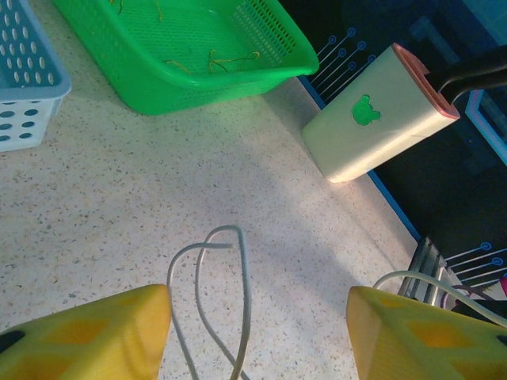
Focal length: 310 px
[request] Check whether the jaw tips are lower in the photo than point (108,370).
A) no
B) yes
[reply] A)
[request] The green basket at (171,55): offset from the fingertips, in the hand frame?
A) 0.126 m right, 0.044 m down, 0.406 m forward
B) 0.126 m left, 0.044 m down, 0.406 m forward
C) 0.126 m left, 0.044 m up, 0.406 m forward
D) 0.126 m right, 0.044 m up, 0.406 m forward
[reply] C)
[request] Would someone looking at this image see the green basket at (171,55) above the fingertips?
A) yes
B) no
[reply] A)
